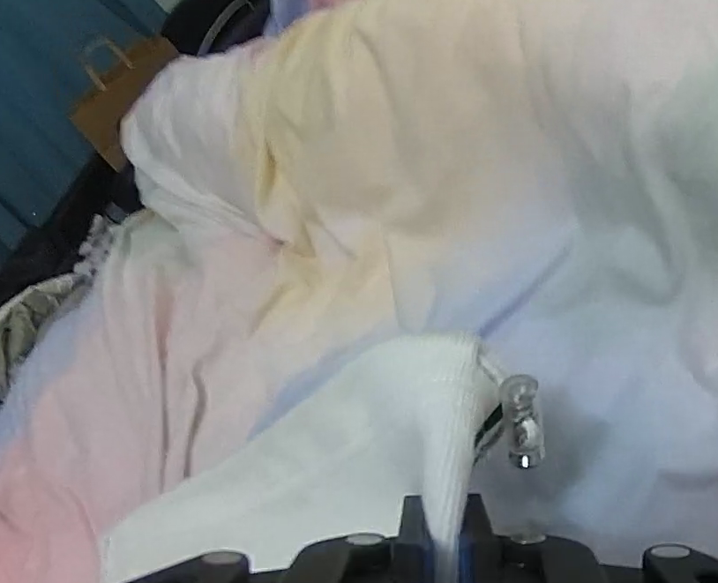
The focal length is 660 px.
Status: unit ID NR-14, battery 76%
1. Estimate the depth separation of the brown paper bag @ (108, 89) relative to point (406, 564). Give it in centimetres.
120.0 cm
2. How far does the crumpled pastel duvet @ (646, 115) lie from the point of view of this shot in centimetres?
18.9 cm
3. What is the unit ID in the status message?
NR-14
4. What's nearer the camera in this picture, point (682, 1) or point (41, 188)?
point (682, 1)
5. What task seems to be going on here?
The gripper seems to be picking up or moving a piece of white cloth.
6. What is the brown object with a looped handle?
A paper bag
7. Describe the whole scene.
Black gripper jaws at the bottom edge hold a piece of white fabric over crumpled bedding in soft pastel colours. A small clear, shiny piece hangs by the edge of the white fabric. In the upper left there is a brown bag, some dark items and a blue-green curtain-like surface.
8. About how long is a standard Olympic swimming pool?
50 metres
